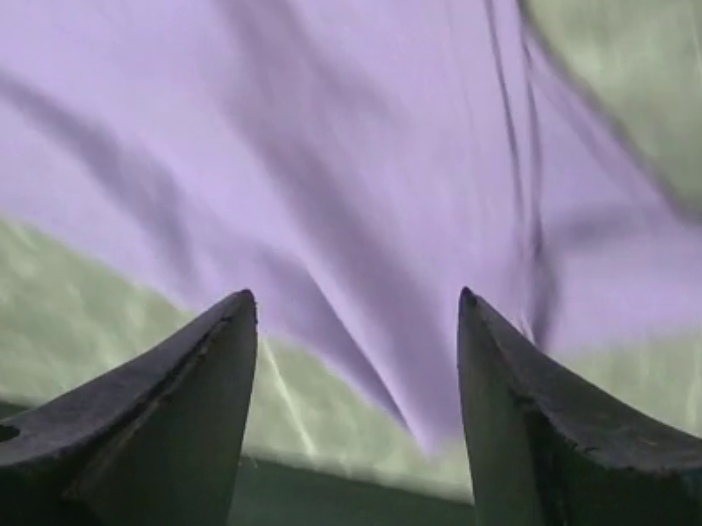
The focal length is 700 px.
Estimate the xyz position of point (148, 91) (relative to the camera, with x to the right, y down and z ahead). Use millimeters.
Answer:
(-88, -74, 302)

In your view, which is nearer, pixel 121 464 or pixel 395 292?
pixel 121 464

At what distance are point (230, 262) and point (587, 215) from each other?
0.552 ft

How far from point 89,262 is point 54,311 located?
0.173ft

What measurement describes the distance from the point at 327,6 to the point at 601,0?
3.87 inches

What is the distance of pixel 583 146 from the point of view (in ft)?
0.85

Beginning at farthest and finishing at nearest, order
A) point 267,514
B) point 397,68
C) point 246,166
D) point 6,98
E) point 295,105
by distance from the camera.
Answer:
point 267,514 → point 6,98 → point 246,166 → point 295,105 → point 397,68

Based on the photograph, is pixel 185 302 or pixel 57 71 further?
pixel 185 302

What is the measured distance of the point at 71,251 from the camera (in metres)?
0.38

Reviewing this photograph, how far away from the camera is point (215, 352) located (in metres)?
0.11

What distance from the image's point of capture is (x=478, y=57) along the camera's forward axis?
251 mm

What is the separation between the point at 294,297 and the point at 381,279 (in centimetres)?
4.6

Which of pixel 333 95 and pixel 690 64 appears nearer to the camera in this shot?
pixel 690 64

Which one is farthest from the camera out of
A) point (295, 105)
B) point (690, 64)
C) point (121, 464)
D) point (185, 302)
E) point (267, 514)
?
point (267, 514)

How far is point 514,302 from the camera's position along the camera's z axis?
1.012 feet

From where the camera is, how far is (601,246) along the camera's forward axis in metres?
0.28

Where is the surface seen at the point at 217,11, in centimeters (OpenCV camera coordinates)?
(-5.2, -9.9, 27.1)

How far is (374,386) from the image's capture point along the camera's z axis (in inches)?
13.69

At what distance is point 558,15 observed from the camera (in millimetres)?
234

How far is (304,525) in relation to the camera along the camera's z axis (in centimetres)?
44.7

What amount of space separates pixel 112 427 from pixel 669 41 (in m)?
0.22

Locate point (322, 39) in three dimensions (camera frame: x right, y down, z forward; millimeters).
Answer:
(-11, -86, 266)

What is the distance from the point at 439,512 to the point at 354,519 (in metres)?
0.06
